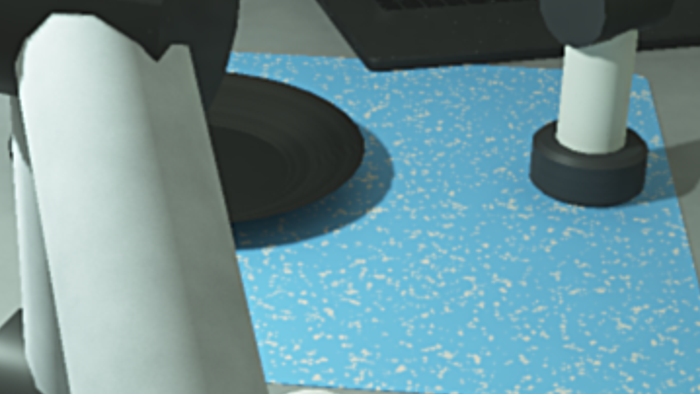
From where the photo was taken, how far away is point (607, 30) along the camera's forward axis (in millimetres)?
1221

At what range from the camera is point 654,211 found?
1284 mm

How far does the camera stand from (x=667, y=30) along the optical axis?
154.6cm

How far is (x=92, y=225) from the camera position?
67.5cm

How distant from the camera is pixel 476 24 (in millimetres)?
1540

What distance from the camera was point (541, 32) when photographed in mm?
1531

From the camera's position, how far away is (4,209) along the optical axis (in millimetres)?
1246
